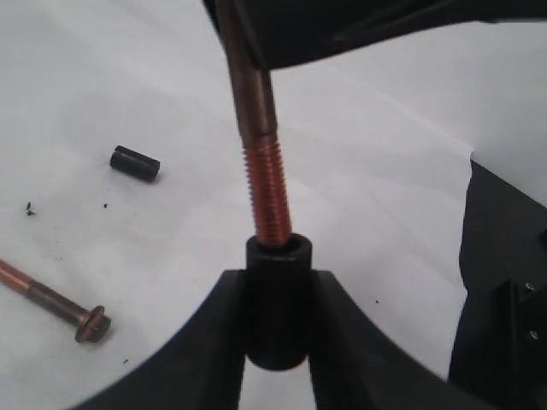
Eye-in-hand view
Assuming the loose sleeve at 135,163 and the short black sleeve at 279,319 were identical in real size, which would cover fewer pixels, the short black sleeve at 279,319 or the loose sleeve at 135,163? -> the loose sleeve
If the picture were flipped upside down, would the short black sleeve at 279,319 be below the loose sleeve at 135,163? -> no
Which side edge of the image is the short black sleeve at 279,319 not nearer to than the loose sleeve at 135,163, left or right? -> left
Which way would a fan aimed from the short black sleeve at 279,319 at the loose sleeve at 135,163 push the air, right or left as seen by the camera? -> left
